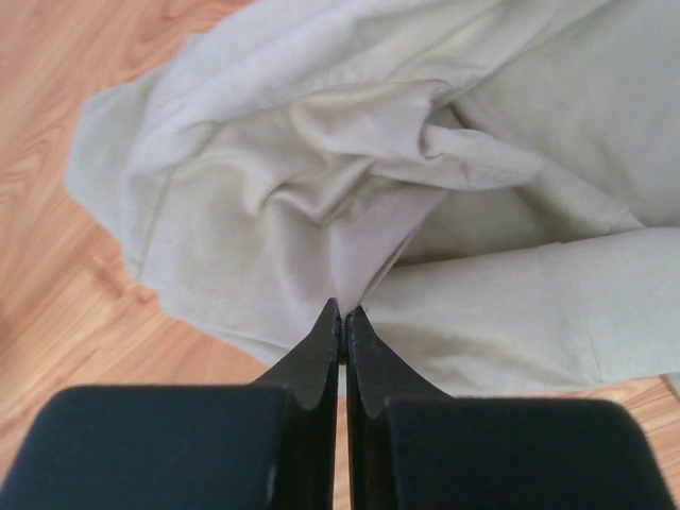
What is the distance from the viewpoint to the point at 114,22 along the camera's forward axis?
0.249 metres

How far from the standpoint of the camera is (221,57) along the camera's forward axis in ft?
0.610

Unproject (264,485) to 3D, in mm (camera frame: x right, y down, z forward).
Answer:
(-6, 16, 29)

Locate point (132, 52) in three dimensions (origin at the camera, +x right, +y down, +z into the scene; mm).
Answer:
(-130, -124, 248)

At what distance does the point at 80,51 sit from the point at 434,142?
239mm

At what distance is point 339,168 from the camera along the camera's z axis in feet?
0.654

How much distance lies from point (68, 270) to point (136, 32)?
169mm

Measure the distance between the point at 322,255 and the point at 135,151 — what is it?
103 millimetres

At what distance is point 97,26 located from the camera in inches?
9.97

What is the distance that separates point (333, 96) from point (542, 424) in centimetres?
17.6

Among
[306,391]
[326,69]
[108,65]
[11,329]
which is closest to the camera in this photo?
[306,391]

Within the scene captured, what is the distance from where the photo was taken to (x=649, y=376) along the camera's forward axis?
171mm

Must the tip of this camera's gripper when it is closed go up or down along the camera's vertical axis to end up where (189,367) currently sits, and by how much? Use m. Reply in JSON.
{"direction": "down", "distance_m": 0.052}

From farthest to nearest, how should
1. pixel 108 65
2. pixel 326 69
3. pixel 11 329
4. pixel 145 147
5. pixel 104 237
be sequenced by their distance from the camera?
1. pixel 11 329
2. pixel 104 237
3. pixel 108 65
4. pixel 145 147
5. pixel 326 69

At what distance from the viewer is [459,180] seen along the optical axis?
18.0 cm

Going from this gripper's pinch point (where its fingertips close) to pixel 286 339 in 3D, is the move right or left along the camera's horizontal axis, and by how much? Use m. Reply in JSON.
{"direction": "left", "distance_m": 0.029}

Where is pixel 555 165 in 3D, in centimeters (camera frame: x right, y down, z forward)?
(8.7, -3.9, 17.2)

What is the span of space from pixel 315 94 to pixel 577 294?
5.56 inches

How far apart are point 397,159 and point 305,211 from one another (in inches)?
2.10

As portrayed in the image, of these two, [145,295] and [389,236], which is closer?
[389,236]

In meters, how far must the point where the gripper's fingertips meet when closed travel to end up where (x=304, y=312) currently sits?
0.056

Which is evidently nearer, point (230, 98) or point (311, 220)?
point (230, 98)

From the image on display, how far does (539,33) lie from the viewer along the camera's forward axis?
170 mm

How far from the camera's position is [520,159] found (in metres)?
0.168

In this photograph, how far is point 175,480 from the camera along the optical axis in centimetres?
2.9

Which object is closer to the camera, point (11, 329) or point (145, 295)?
point (145, 295)

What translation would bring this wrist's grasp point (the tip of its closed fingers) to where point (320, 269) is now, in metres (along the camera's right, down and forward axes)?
(-0.012, -0.015, 0.056)
